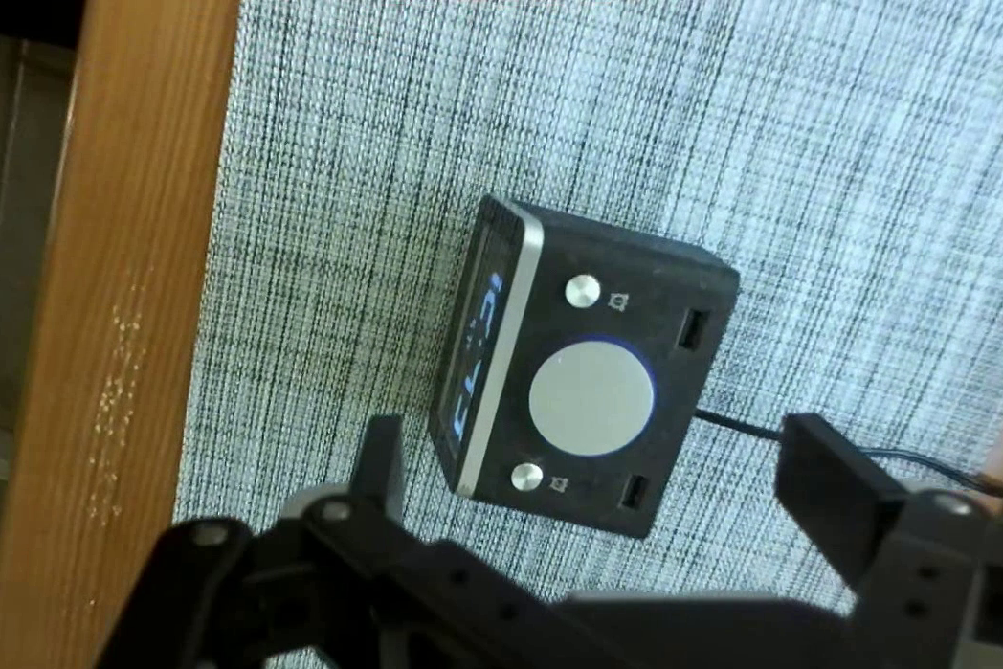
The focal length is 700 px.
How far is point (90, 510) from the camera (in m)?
0.31
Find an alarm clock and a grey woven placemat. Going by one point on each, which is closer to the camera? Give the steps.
Alarm clock: pixel (595, 302), depth ≈ 21.1 cm
Grey woven placemat: pixel (829, 137), depth ≈ 25.7 cm
Comparison: 21.1 < 25.7
Answer: alarm clock
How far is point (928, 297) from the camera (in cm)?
27.5
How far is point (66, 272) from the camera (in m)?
0.28
